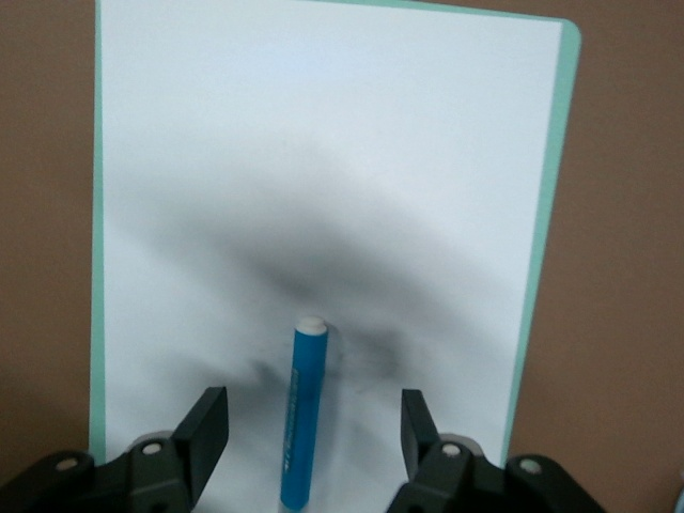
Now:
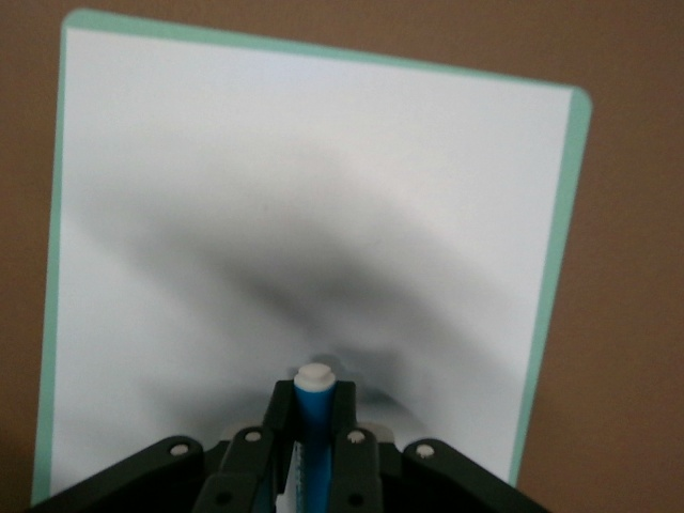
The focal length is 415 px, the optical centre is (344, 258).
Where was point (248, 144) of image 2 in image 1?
[265, 88]
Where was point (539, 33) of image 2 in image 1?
out of view
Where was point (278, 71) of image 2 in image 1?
[289, 20]
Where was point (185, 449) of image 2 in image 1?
on the gripper
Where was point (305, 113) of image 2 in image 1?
[314, 58]
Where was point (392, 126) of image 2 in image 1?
[393, 66]
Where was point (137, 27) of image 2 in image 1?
out of view
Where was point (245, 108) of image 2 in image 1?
[261, 55]
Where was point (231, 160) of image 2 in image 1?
[250, 103]
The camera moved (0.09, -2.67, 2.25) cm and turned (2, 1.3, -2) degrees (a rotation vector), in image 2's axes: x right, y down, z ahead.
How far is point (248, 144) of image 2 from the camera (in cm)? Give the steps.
In image 1: (265, 88)
Lens distortion: small
With the camera's turn undone = (265, 88) rotated by (-2, -1.3, 2) degrees = (262, 101)
Disparity in y = 101 - 144 = -43 px
Pixels from centre = 101 - 258 = -157 px
Depth = (focal length * move down - pixels from centre * move ahead) / disparity = (415 * (-2.67) - (-157) * 2.25) / (-43) = (-1108.05 - (-353.25)) / (-43) = -754.8 / (-43) = 17.6 cm
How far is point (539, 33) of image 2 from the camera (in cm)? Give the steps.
In image 1: out of view, so can't triangulate
Estimated depth ≈ 17.0 cm
